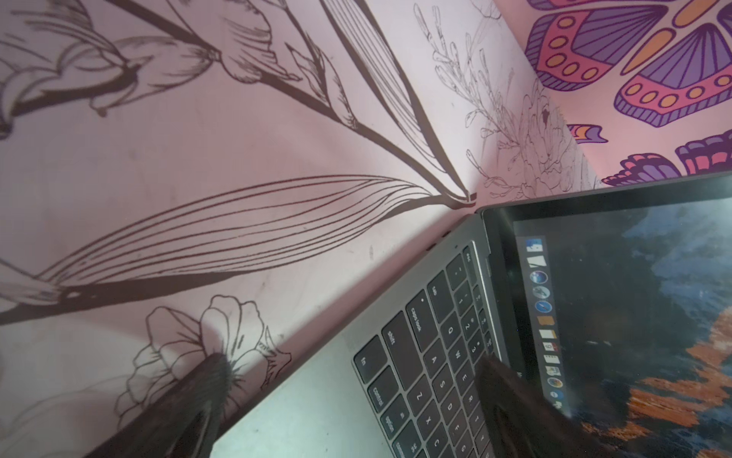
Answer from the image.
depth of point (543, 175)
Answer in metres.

around 0.240 metres

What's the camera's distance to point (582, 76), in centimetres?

around 24.4 centimetres

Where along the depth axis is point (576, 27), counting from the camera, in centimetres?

around 20.9 centimetres

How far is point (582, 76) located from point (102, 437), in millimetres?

around 389 millimetres

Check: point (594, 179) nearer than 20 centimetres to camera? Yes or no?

no

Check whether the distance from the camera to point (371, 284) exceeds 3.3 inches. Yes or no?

yes

